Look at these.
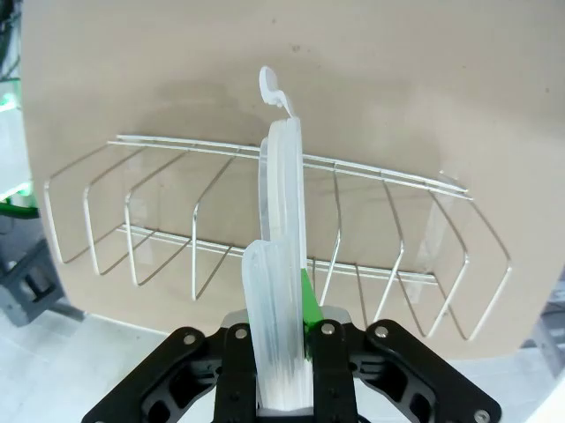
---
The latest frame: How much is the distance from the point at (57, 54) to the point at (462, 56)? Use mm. 354 millimetres
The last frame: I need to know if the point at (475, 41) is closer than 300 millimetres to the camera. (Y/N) Y
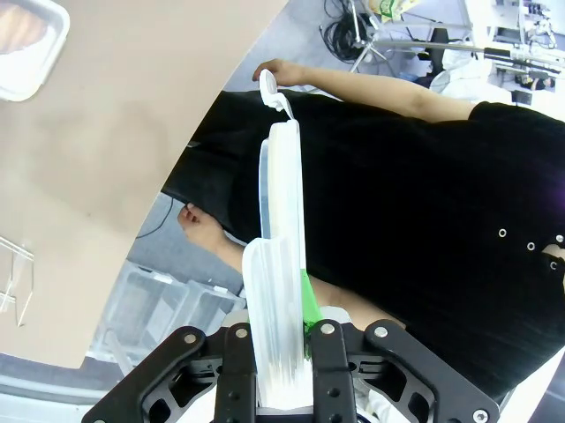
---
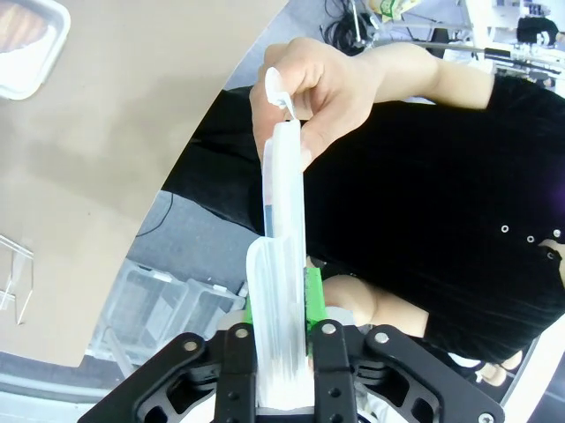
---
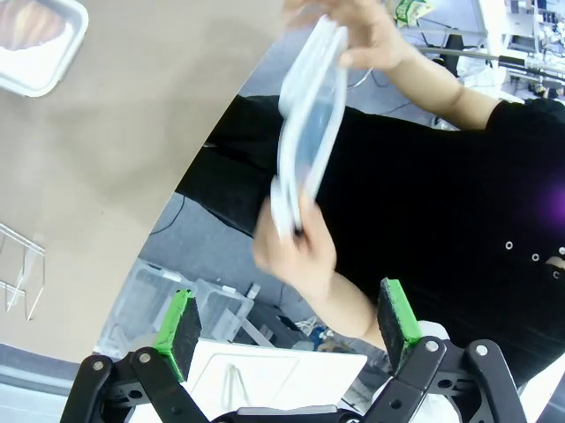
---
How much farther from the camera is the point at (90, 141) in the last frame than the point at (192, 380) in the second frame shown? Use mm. 309 millimetres
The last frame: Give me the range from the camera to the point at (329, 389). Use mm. 1308 millimetres
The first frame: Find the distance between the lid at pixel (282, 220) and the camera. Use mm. 110 millimetres
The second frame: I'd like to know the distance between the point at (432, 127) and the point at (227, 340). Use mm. 418 millimetres
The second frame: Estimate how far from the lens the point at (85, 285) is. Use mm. 468 millimetres
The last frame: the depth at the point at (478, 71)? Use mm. 2222 millimetres
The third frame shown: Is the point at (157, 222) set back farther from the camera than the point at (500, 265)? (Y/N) Y
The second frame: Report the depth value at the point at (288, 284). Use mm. 108 millimetres
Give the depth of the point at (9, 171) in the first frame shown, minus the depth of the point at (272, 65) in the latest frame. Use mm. -1237 millimetres
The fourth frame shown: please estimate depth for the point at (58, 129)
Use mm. 368 millimetres
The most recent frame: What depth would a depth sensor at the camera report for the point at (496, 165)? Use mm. 338 millimetres
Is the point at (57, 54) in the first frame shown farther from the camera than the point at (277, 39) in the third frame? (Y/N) N
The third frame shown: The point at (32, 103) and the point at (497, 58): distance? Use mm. 1979 millimetres
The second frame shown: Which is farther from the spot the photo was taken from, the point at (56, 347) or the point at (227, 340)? the point at (56, 347)
